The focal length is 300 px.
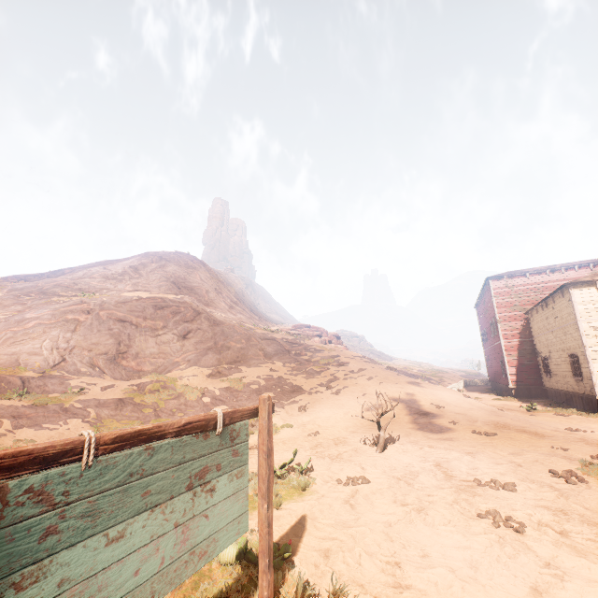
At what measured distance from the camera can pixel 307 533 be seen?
4.97m

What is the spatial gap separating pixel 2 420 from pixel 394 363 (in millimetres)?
61525

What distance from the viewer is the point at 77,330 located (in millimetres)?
21781

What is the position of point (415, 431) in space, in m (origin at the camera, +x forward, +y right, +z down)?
(12.34, 4.80, 5.45)

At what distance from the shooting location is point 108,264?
1678 inches

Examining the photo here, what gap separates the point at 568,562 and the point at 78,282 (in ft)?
141

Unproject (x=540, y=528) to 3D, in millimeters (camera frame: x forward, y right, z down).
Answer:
(4867, 3932, 3734)

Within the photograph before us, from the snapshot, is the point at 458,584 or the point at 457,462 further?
the point at 457,462

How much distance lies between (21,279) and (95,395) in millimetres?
36089

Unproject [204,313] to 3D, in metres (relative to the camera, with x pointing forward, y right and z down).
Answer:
(28.30, -8.98, 1.37)

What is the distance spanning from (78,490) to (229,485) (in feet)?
5.15

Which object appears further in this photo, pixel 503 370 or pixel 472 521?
pixel 503 370

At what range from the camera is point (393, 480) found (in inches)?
284

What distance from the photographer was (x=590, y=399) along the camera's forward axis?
54.6ft

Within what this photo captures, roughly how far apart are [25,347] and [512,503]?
25.5m

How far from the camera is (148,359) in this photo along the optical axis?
907 inches

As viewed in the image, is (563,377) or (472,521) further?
(563,377)

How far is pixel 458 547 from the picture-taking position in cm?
446

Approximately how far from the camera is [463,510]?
18.3 ft

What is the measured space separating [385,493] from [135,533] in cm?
579

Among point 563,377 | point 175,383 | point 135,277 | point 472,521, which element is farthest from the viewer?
point 135,277

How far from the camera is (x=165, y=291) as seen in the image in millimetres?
36781

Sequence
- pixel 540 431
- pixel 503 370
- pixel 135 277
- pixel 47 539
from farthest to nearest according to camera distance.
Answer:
pixel 135 277
pixel 503 370
pixel 540 431
pixel 47 539
